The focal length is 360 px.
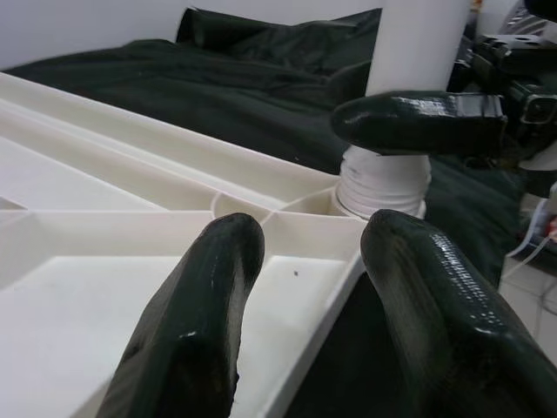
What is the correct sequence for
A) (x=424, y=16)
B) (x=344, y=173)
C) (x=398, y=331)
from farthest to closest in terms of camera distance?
(x=344, y=173) → (x=424, y=16) → (x=398, y=331)

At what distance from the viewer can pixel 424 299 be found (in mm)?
65

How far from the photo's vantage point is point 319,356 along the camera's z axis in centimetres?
16.4

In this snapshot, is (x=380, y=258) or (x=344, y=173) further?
(x=344, y=173)

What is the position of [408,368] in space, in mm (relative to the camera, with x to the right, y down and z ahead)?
(25, 32, 70)

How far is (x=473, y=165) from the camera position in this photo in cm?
16.4

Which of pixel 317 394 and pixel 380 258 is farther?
pixel 317 394

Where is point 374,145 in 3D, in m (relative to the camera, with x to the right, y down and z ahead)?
(0.040, -0.028, 0.153)

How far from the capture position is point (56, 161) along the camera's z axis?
25.9 centimetres

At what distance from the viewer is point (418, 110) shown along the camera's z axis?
0.14m

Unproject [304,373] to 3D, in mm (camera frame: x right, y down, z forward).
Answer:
(10, 72, 155)

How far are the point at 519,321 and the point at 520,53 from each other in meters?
0.13

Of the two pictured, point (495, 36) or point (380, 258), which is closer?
point (380, 258)

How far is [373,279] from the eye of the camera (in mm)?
95

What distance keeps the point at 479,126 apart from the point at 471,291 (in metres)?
0.11

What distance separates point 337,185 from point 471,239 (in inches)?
4.98

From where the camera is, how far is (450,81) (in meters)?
0.18

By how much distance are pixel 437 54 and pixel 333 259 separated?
11.1 cm

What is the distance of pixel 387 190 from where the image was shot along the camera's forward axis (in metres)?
0.18

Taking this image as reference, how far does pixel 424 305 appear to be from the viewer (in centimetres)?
6.4

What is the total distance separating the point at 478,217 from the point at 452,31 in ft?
0.61

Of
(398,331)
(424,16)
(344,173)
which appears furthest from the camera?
(344,173)
